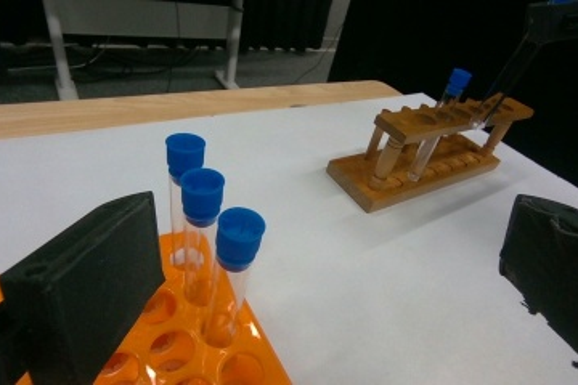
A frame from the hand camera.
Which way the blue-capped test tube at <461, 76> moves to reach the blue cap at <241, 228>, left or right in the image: left.
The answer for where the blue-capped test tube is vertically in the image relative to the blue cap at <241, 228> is up.
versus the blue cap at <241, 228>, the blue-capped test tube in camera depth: farther
